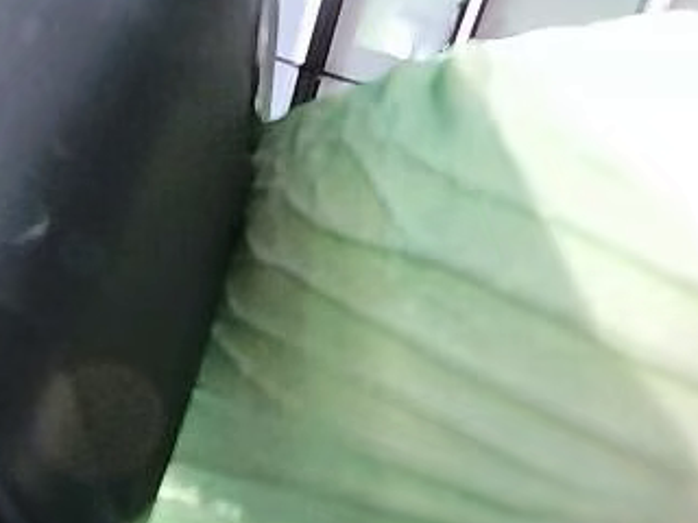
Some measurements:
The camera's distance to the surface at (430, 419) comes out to 0.077 metres.
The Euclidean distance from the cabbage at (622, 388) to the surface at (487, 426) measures 0.015 metres.
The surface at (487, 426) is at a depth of 0.077 metres.
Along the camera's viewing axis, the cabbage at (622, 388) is 0.076 metres out.
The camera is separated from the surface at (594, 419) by 0.076 metres.
